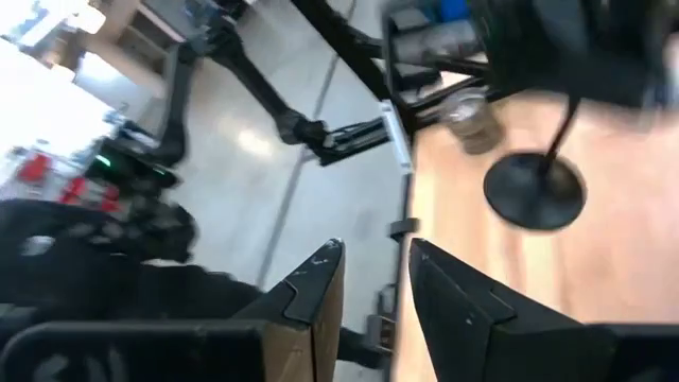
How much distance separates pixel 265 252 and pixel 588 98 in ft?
9.67

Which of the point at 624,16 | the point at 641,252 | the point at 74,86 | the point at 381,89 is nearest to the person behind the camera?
the point at 624,16

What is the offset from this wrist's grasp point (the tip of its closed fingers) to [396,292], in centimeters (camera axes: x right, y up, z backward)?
(8.3, -15.2, -48.2)

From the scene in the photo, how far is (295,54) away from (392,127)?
473.7 centimetres

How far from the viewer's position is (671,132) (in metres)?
0.43

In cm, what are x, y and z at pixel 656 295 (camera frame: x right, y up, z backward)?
(33.8, -10.9, -36.3)

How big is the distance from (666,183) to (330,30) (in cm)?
53.1

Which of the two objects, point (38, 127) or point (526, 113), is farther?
point (38, 127)

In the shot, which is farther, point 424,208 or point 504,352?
point 424,208

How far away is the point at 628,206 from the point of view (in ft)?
1.39

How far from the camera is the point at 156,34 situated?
5119mm

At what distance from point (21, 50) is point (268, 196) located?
155.59 inches

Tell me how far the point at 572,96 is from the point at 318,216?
100.75 inches

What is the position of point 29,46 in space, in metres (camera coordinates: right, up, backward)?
(-4.045, 1.909, -4.361)

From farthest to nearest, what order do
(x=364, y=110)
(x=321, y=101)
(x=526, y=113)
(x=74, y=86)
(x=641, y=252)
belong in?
(x=74, y=86), (x=321, y=101), (x=364, y=110), (x=526, y=113), (x=641, y=252)

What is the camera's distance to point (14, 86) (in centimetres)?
417.4

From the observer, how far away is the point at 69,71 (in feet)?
15.31

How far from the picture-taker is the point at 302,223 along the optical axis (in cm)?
280.1

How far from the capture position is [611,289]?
39.2cm

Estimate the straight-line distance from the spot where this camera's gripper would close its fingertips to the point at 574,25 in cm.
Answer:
16.4

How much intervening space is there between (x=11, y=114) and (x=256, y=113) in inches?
113.69

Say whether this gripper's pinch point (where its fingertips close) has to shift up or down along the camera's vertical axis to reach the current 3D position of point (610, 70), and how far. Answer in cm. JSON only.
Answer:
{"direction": "up", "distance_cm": 7.8}

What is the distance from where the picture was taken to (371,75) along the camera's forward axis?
26.16 inches

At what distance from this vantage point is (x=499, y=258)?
50.2cm

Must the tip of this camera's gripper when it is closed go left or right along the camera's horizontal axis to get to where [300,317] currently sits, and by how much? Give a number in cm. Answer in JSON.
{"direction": "left", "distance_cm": 1.8}

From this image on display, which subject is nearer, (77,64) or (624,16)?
(624,16)

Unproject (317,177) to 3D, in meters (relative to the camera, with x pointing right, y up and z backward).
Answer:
(-0.218, 0.144, -3.045)
